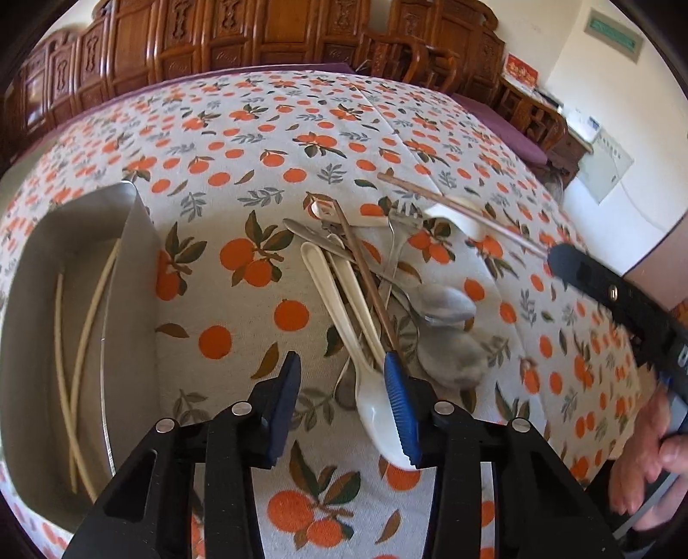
For the log: distance between the point at 321,236 and the point at 502,489?
A) 582 mm
B) 183 mm
C) 396 mm
D) 269 mm
B
Can you tell how far the point at 321,236 is from the camera?
A) 191 mm
B) 410 mm
C) 878 mm
A
How much is the distance from the point at 327,188 to the point at 259,317?
A) 251 mm
B) 131 mm
C) 481 mm
B
How far does the camera sit from the point at 259,317?
A) 595 mm
B) 302 mm
C) 78 mm
D) 153 mm
D
closer to camera: the point at 327,188 or the point at 502,489?
A) the point at 327,188
B) the point at 502,489
B
How far off is the point at 174,140 from the point at 346,303?
A) 146 mm
B) 73 mm
C) 37 mm
D) 290 mm
D
Need depth of the point at 174,140 from the camera.
A) 1046 mm
B) 493 mm
C) 233 mm
C
